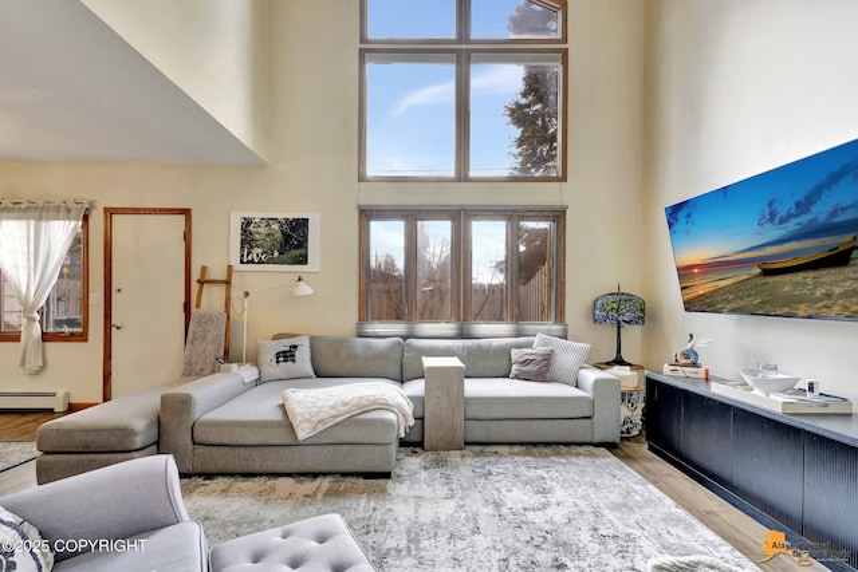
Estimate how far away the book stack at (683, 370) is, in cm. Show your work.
Edges: (662, 368), (710, 373)
True size: about 35.0 cm
Size in pixels = sqrt((710 - 662)^2 + (373 - 368)^2) = 48 px
Focal length: about 440 px
Distance from the camera = focal length * true size / size in pixels = 440 * 35.0 / 48 = 320.8 cm
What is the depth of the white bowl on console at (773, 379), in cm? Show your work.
Edges: (739, 373), (798, 382)
True size: about 32.8 cm
Size in pixels = sqrt((798 - 739)^2 + (382 - 373)^2) = 60 px
Distance from the camera = focal length * true size / size in pixels = 440 * 32.8 / 60 = 240.5 cm
